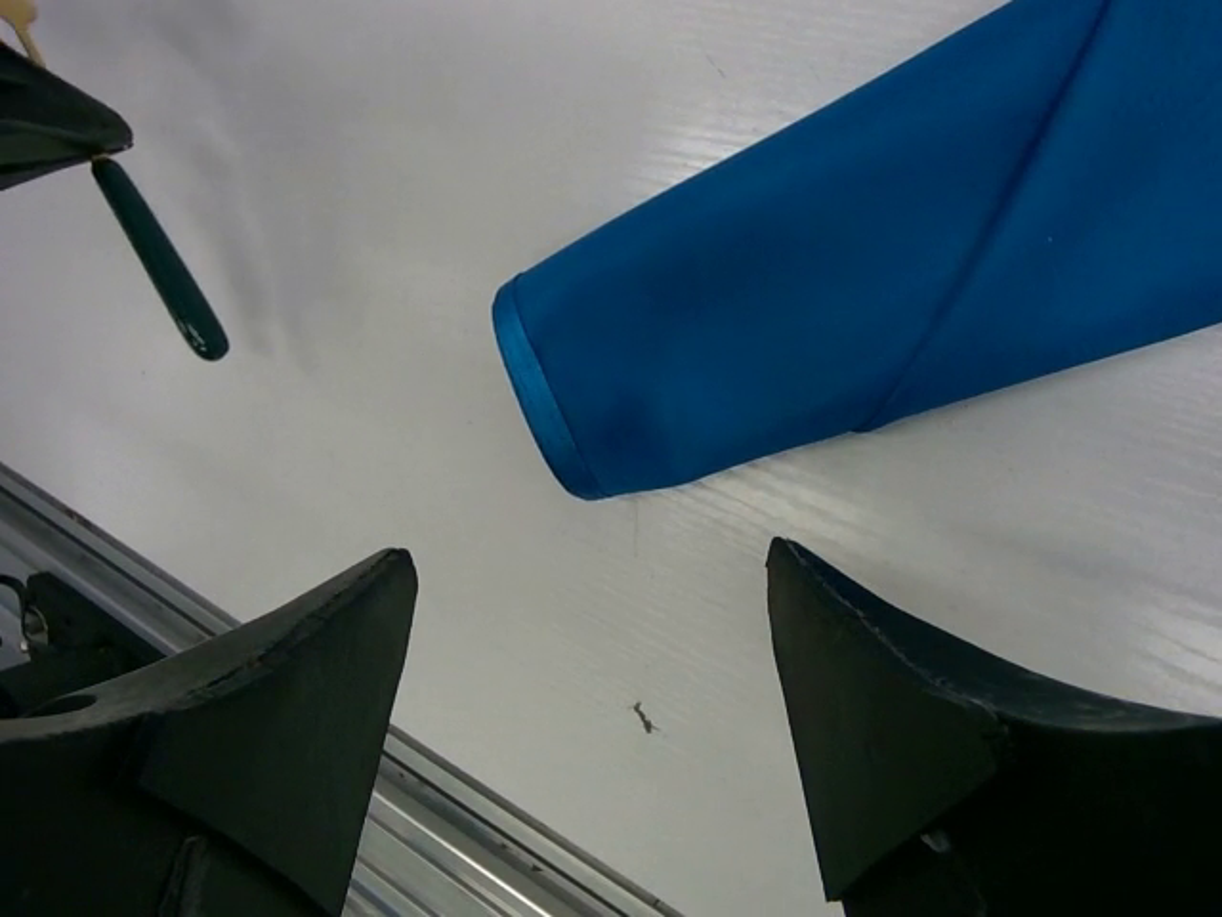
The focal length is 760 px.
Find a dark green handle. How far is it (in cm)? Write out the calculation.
Pixel: (163, 258)
Opposite edges: (103, 161), (218, 359)
Span in the image = √((218 − 103)² + (359 − 161)²) = 229 px
Real span ≈ 8.6 cm
Depth = focal length × real span / span in the image = 760 × 8.6 / 229 = 28.5 cm
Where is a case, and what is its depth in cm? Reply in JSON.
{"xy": [860, 287], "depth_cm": 19.5}
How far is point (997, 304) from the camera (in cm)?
17.9
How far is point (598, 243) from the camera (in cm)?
21.8
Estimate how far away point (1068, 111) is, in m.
0.165
